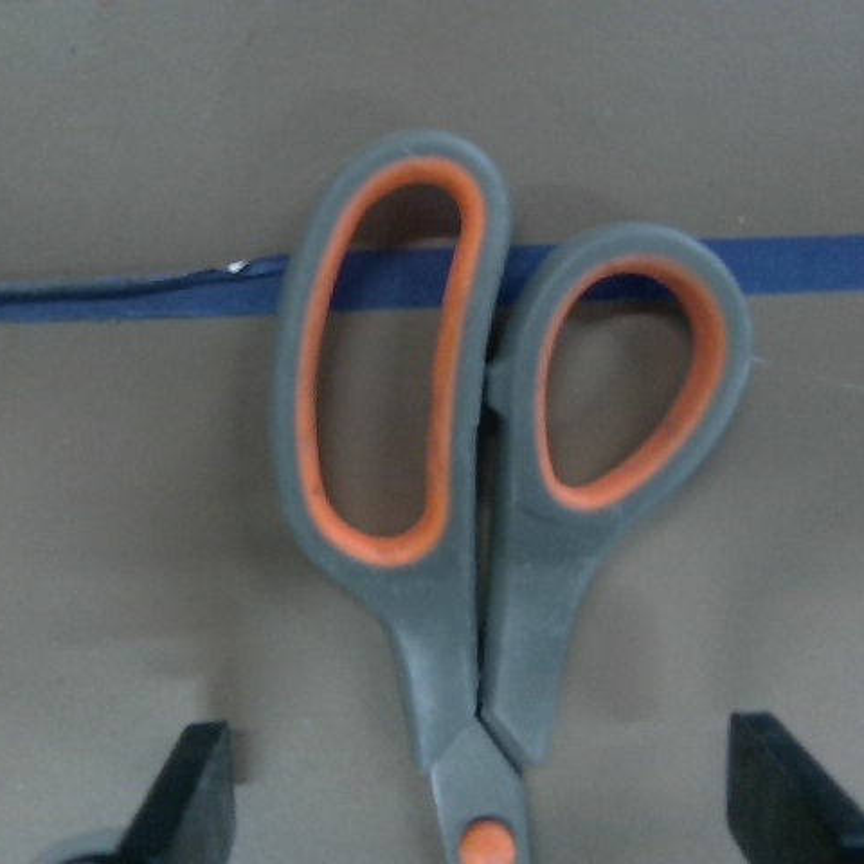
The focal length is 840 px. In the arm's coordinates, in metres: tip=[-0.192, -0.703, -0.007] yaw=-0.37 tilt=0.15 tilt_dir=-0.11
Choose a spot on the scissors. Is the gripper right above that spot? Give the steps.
Scissors: at (477, 665)
Spot straight below the gripper: (474, 735)
Offset right in the picture ~ -0.001 m
Offset up in the picture ~ 0.018 m
Picture right, in the arm's axes = (cos(yaw), sin(yaw)) = (cos(-0.37), sin(-0.37)) = (0.932, -0.362)
Picture up, in the arm's axes = (-sin(yaw), cos(yaw)) = (0.362, 0.932)
Move = offset right * picture right + offset up * picture up = -0.001 * (0.932, -0.362) + 0.018 * (0.362, 0.932) = (0.006, 0.017) m
New position = tip + move = (-0.192, -0.703) + (0.006, 0.017) = (-0.186, -0.686) m
Distance to move = sqrt(0.006**2 + 0.017**2) = 0.018 m
Lined up (within 0.02 m)? 0.018 < 0.02, so yes
